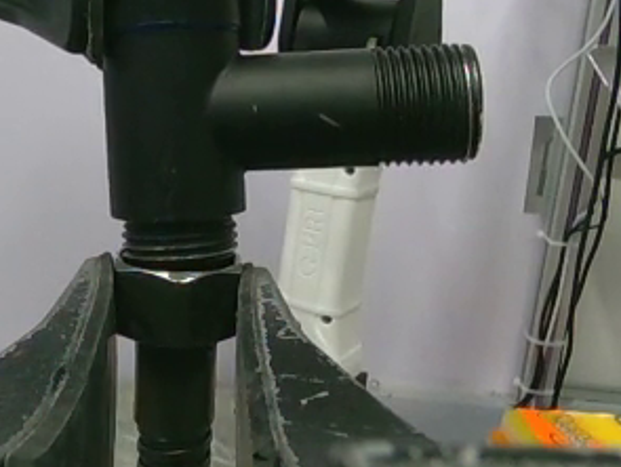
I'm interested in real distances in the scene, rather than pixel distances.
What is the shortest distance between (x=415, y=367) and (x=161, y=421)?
2.842 feet

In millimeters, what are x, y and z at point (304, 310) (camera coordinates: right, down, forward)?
(-6, 52, 569)

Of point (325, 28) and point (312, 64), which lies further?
point (325, 28)

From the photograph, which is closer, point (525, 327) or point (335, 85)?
point (335, 85)

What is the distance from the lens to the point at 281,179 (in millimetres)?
862

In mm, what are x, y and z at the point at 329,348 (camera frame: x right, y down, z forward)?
(11, 77, 569)

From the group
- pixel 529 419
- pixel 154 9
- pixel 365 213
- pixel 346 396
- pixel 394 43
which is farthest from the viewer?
pixel 529 419

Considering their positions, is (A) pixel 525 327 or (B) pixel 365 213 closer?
(B) pixel 365 213

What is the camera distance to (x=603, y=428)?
28.79 inches

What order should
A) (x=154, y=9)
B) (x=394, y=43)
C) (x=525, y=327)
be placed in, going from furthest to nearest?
(x=525, y=327)
(x=394, y=43)
(x=154, y=9)

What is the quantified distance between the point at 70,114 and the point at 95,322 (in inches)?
30.21

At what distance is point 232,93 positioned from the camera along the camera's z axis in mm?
132

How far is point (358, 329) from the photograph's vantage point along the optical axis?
596 mm

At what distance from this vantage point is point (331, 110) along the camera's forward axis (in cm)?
13.2

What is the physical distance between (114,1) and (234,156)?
0.032 meters

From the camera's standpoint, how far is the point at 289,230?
0.569 m

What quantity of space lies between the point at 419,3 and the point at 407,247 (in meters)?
0.424

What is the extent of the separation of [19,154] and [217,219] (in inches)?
30.18

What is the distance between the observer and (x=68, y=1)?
12.9cm

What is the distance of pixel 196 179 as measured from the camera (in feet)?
0.439

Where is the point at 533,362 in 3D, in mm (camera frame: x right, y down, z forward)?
(229, 133, 893)

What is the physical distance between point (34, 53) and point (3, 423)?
31.82 inches

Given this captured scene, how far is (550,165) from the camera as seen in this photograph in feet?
2.851
